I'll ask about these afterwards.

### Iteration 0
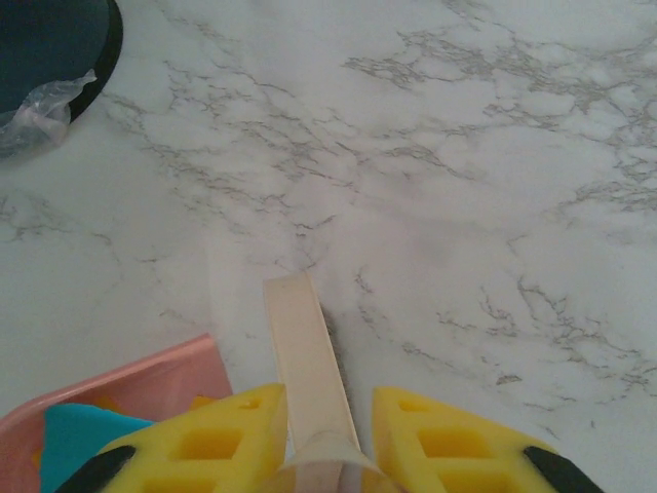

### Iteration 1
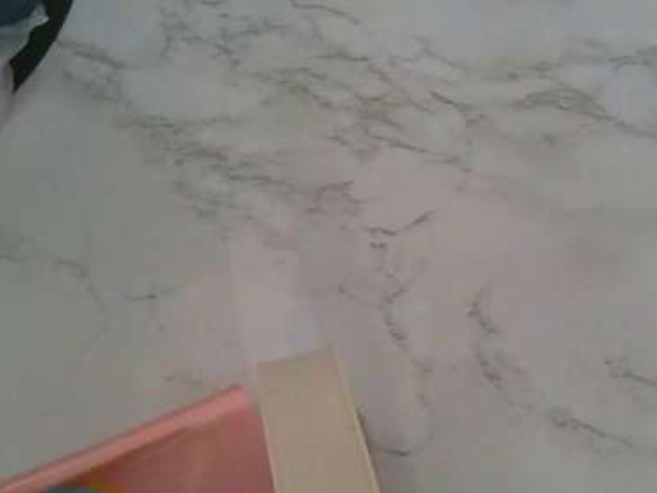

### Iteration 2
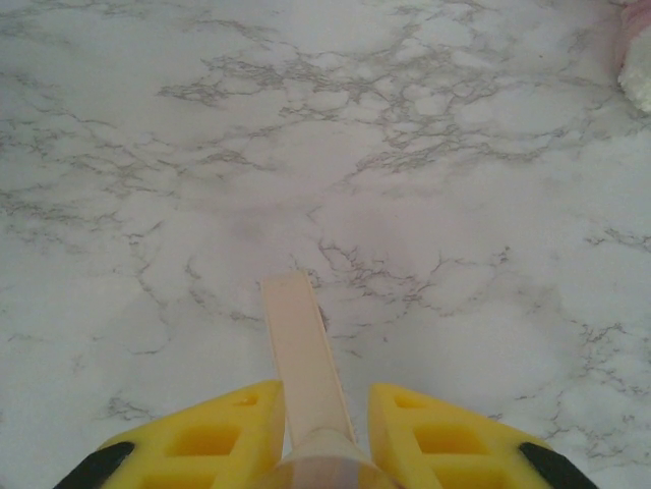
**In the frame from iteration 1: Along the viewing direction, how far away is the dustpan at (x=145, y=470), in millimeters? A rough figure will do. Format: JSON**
{"estimate_mm": 258}

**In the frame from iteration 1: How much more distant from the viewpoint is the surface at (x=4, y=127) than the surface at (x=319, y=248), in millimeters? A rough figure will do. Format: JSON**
{"estimate_mm": 68}

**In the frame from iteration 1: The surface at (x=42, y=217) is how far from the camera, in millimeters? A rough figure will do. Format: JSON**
{"estimate_mm": 336}

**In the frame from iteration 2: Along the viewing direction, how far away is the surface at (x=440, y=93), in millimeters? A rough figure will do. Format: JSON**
{"estimate_mm": 373}

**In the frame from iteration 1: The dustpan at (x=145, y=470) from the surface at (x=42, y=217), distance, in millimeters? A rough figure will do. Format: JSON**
{"estimate_mm": 142}

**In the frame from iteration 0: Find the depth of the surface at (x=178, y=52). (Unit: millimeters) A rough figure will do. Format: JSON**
{"estimate_mm": 344}

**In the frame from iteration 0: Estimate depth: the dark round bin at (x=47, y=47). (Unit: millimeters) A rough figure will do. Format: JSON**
{"estimate_mm": 286}

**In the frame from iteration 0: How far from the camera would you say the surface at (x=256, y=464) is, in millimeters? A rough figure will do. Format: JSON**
{"estimate_mm": 61}

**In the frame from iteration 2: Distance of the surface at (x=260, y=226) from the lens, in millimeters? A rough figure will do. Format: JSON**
{"estimate_mm": 316}

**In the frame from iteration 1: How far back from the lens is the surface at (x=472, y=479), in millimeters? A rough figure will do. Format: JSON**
{"estimate_mm": 244}

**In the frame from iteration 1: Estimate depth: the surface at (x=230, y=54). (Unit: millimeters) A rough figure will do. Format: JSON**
{"estimate_mm": 351}

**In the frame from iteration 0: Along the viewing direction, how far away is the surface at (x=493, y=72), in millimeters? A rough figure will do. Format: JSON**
{"estimate_mm": 314}

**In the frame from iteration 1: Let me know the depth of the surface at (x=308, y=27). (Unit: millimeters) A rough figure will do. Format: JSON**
{"estimate_mm": 347}

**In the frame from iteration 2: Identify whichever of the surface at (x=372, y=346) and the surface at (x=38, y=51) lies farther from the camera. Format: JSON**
{"estimate": "surface at (x=38, y=51)"}

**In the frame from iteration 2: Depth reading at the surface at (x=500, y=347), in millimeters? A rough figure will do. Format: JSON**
{"estimate_mm": 280}

